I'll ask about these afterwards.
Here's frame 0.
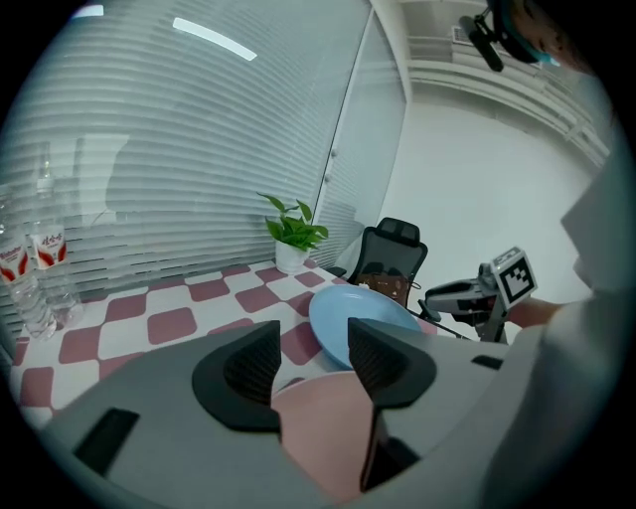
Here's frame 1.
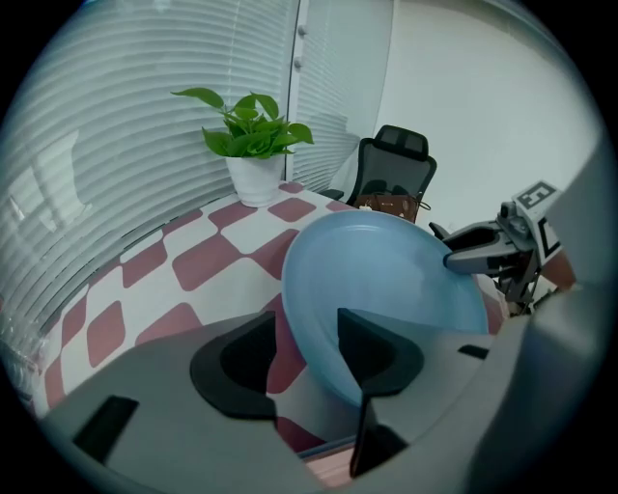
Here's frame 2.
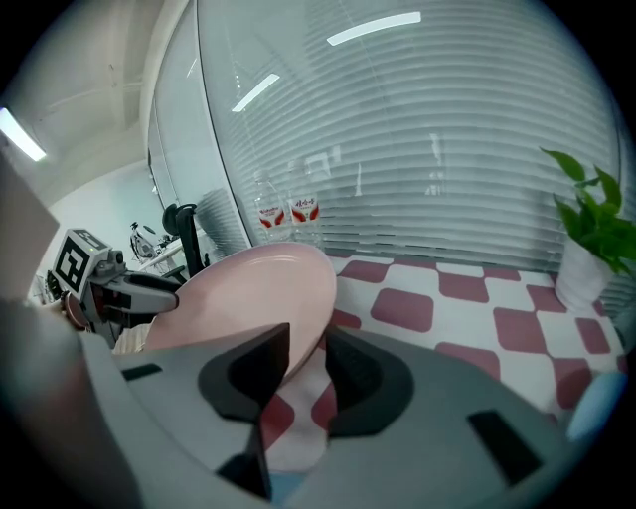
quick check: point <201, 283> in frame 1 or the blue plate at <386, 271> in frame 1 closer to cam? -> Point <201, 283> in frame 1 sits closer.
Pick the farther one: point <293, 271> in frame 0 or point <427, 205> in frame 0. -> The more distant is point <427, 205> in frame 0.
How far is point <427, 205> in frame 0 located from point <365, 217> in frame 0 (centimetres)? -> Roughly 73 centimeters.
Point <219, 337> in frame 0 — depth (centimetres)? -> Close to 6 centimeters.
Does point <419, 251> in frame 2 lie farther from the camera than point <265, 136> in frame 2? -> no
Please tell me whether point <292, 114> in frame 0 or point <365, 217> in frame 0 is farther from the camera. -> Looks like point <365, 217> in frame 0.
